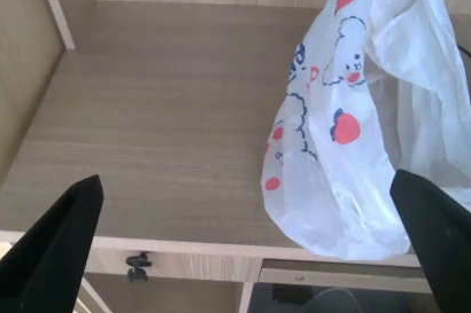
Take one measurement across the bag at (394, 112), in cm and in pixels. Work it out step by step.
Real size ~ 24.4 cm
Endpoints: (265, 153), (468, 89)
Size in pixels = sqrt((468 - 265)**2 + (153 - 89)**2) = 213 px
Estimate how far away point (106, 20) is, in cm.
64.9
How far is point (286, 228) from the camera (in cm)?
38.3
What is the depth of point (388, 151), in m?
0.481
